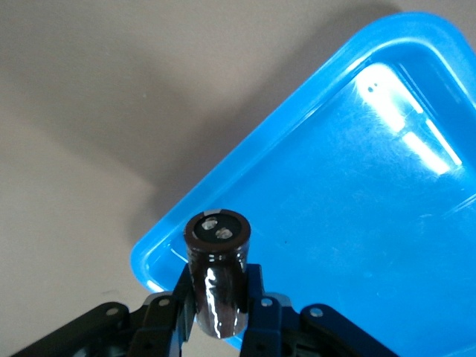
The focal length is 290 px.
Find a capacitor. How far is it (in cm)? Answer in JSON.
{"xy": [217, 271], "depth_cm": 12.3}
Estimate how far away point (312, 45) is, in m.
0.170
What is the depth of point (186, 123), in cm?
20.1
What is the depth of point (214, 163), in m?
0.212
